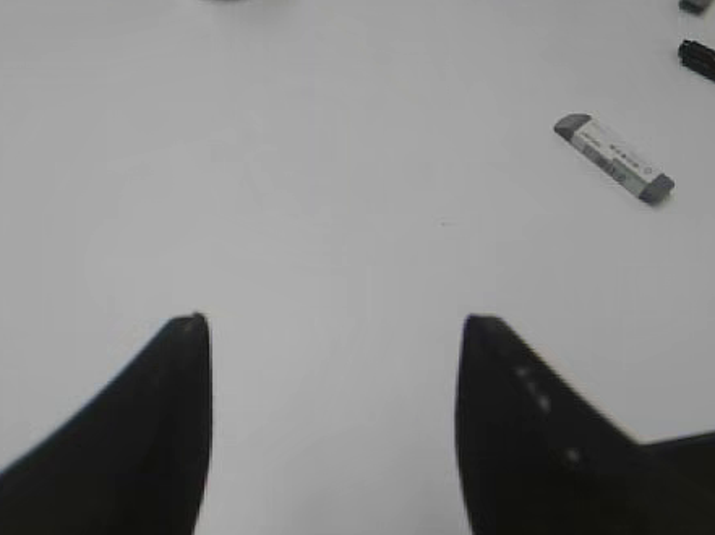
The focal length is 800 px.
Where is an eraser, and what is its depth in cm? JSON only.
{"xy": [590, 138], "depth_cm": 41.7}
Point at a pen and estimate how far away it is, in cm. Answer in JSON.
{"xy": [701, 59], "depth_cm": 45.2}
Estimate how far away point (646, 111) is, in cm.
43.8
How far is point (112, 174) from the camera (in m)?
0.412
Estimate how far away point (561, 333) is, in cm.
36.3
